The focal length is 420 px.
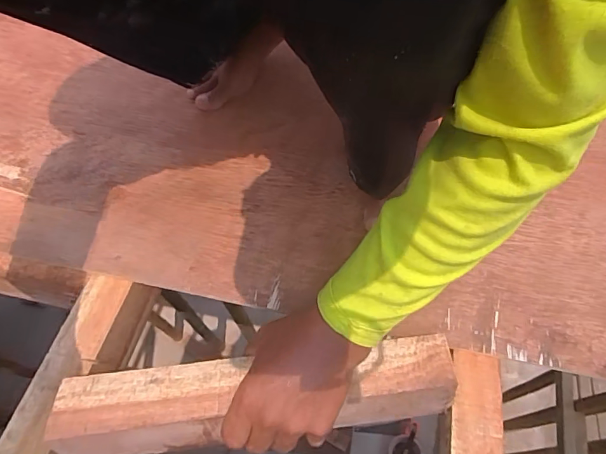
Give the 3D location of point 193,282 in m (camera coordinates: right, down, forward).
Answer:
(-0.114, 0.058, 0.475)

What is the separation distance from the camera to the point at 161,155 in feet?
1.850

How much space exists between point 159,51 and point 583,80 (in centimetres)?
43.4

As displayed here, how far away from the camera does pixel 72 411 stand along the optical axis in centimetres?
39.0

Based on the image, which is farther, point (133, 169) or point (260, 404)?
point (133, 169)

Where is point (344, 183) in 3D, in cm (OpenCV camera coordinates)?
(5.3, -5.5, 52.0)

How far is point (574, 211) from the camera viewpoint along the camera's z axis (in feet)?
1.578

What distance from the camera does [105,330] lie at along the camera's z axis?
464 millimetres

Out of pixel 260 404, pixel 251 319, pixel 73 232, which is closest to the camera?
pixel 260 404

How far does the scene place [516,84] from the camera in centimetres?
19.4

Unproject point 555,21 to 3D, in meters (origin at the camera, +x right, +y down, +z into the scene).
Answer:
(0.105, -0.085, 0.159)

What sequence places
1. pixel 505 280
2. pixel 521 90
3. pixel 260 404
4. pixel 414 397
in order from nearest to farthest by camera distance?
pixel 521 90
pixel 260 404
pixel 414 397
pixel 505 280

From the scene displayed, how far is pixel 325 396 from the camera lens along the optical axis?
351mm

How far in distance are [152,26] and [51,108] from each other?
0.258m

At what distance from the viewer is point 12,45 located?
67.2 centimetres

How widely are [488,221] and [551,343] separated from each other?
0.763 feet

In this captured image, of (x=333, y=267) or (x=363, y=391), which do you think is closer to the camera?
(x=363, y=391)

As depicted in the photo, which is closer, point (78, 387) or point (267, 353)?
point (267, 353)

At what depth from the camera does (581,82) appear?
18.1 cm

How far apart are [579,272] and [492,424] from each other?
0.625ft

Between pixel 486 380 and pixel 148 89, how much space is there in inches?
22.73

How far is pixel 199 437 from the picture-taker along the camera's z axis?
15.99 inches
